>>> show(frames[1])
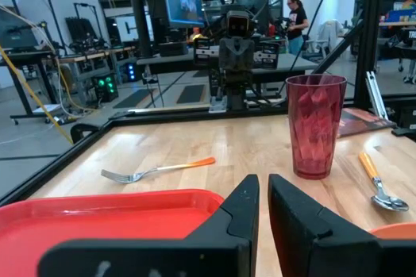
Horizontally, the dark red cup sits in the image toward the right.
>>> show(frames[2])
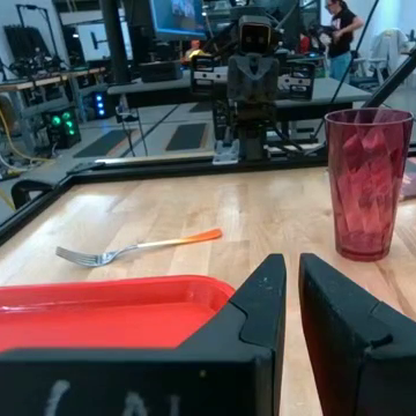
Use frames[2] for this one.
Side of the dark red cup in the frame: right.
